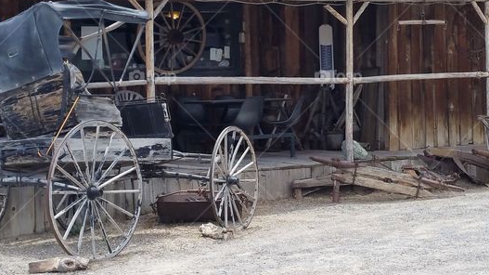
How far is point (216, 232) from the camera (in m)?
10.133
